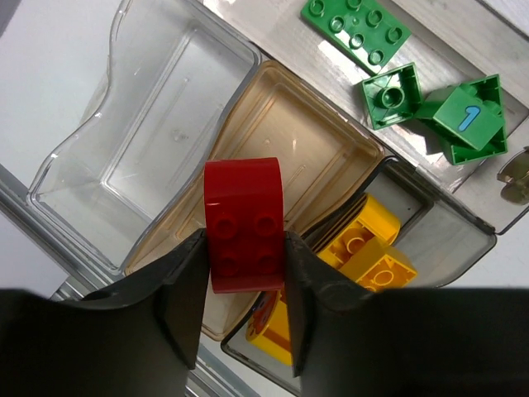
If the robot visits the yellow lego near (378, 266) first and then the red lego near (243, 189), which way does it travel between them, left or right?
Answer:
Left
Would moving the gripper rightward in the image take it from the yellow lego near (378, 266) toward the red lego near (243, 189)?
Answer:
No
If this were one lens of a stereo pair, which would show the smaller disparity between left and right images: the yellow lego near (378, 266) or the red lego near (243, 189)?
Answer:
The yellow lego
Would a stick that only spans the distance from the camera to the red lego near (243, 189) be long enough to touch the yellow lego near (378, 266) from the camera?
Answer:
No
